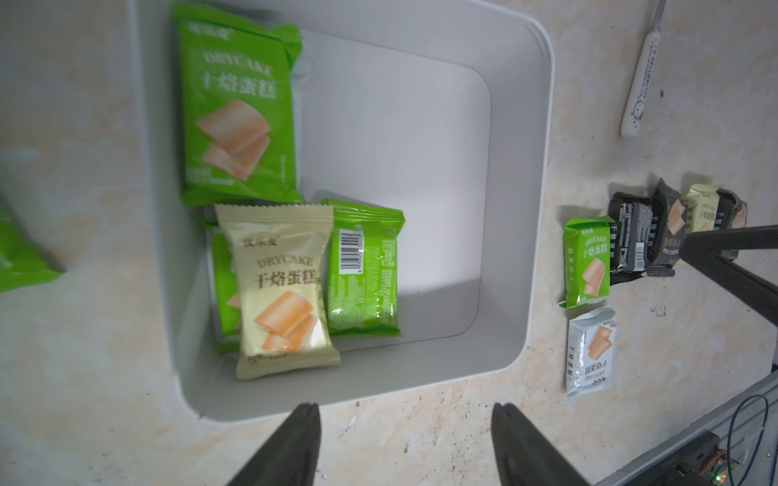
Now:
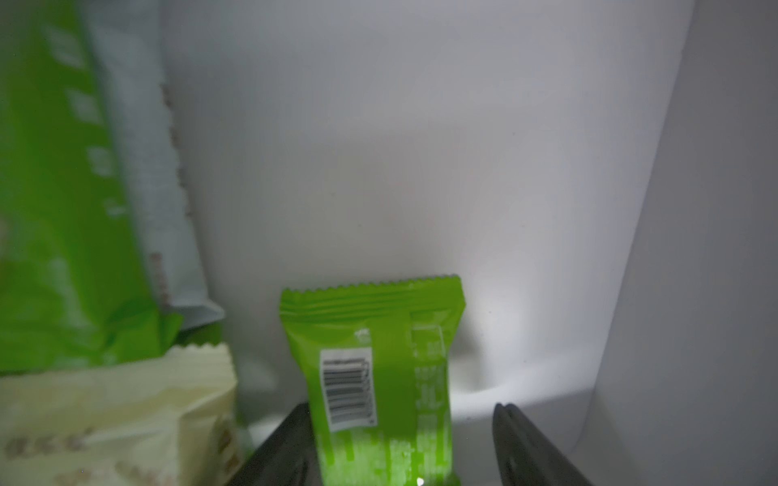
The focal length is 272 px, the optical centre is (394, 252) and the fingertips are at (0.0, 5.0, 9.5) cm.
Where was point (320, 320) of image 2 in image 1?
[341, 216]
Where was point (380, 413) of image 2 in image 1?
[364, 266]
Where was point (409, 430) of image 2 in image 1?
[377, 279]
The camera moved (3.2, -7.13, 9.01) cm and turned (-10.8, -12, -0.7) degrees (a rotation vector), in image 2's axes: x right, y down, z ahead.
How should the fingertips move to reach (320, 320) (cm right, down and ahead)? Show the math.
Match in image 1: (341, 216)
Lens distortion: small
With the camera's turn undone = (341, 216) rotated by (10.8, 12, 0.7) degrees = (399, 163)
Shift in y = 163 - 320 = -157 px
Pixels from centre = 163 - 252 = -89 px
Depth = (focal length * move down - pixels from centre * move ahead) / shift = (272 * (-7.13) - (-89) * 9.01) / (-157) = (-1939.36 - (-801.89)) / (-157) = -1137.47 / (-157) = 7.2 cm
Right of the camera = (x - centre x) * depth / focal length = (320 - 394) * 7.2 / 272 = -2.0 cm
Down from the camera = (y - centre y) * depth / focal length = (320 - 252) * 7.2 / 272 = 1.8 cm
Offset = (right, down, depth) - fingertips = (-2.0, 1.8, 7.2) - (0.0, 5.0, 9.5) = (-2.0, -3.2, -2.3) cm
Between the fingers? no
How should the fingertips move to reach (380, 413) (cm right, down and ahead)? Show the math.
Match in image 1: (364, 266)
Lens distortion: small
With the camera's turn undone = (364, 266) rotated by (10.8, 12, 0.7) degrees = (421, 214)
Shift in y = 214 - 413 = -199 px
Pixels from centre = 214 - 252 = -38 px
Depth = (focal length * move down - pixels from centre * move ahead) / shift = (272 * (-7.13) - (-38) * 9.01) / (-199) = (-1939.36 - (-342.38)) / (-199) = -1596.98 / (-199) = 8.0 cm
Right of the camera ~ -0.4 cm
Down from the camera ~ 4.4 cm
Offset = (right, down, depth) - fingertips = (-0.4, 4.4, 8.0) - (0.0, 5.0, 9.5) = (-0.4, -0.6, -1.5) cm
Between the fingers? maybe
